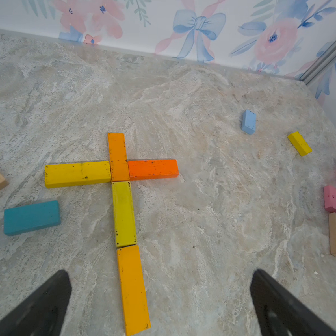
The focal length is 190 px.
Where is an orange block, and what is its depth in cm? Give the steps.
Location: (117, 157)
Edges: (116, 133), (120, 181)
Size in the image = √((120 − 116)² + (181 − 133)²) = 48 px
True size ≈ 8.3 cm
Distance = focal length × true size ÷ size in the image = 190 × 8.3 ÷ 48 = 32.9 cm
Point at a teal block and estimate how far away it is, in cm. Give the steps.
Location: (31, 217)
Edges: (29, 204), (33, 230)
Size in the image = √((33 − 29)² + (230 − 204)²) = 26 px
True size ≈ 3.1 cm
Distance = focal length × true size ÷ size in the image = 190 × 3.1 ÷ 26 = 22.7 cm
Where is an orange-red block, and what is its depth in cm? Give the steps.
Location: (152, 169)
Edges: (128, 170), (178, 167)
Size in the image = √((178 − 128)² + (170 − 167)²) = 50 px
True size ≈ 8.7 cm
Distance = focal length × true size ÷ size in the image = 190 × 8.7 ÷ 50 = 33.1 cm
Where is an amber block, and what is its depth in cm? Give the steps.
Location: (132, 288)
Edges: (121, 292), (144, 288)
Size in the image = √((144 − 121)² + (292 − 288)²) = 23 px
True size ≈ 2.9 cm
Distance = focal length × true size ÷ size in the image = 190 × 2.9 ÷ 23 = 24.0 cm
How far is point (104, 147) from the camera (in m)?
0.329
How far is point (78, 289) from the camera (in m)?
0.232
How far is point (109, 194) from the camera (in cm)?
29.5
